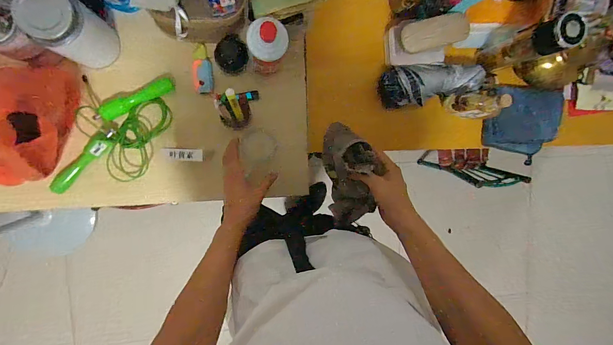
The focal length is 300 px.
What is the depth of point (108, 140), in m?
0.626
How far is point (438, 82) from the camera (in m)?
0.675
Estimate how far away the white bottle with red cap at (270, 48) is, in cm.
61.6
